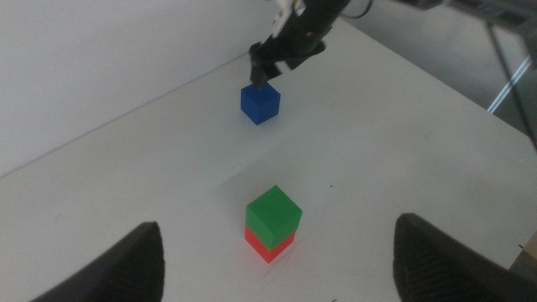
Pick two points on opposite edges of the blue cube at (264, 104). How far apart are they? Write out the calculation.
Real size ≈ 7.1 cm
Edges: (241, 104), (278, 104)
Apparent size = 278 - 241 = 37 px
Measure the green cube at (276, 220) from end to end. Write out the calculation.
Real size ≈ 6.5 cm
Edges: (257, 199), (289, 235)
Apparent size = √((289 - 257)² + (235 - 199)²) = 48 px
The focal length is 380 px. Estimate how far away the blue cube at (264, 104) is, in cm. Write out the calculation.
Depth = focal length · real size / apparent size = 380 · 7.1 / 37 = 72.9 cm
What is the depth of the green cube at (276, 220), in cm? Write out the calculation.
Depth = focal length · real size / apparent size = 380 · 6.5 / 48 = 51.5 cm
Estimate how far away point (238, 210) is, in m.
0.60
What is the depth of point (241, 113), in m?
0.72
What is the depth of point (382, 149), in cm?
67.7
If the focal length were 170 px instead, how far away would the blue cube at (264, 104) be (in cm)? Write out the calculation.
Depth = focal length · real size / apparent size = 170 · 7.1 / 37 = 32.6 cm
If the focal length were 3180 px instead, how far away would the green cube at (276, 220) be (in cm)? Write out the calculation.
Depth = focal length · real size / apparent size = 3180 · 6.5 / 48 = 430.6 cm
